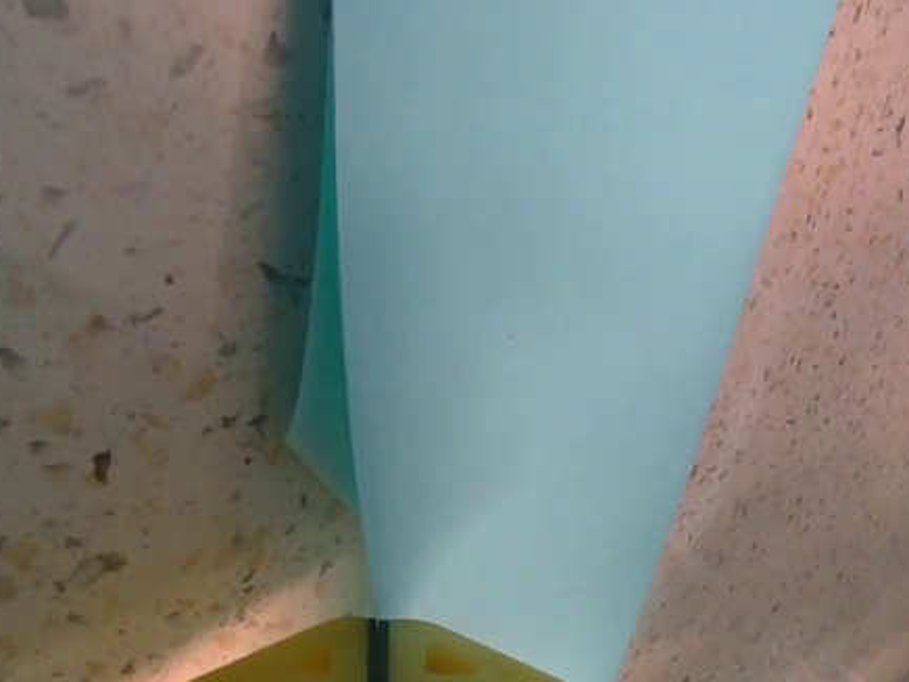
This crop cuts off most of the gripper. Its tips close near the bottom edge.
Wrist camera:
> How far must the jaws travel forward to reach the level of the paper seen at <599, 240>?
Roughly 0.045m
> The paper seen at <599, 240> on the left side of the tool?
No
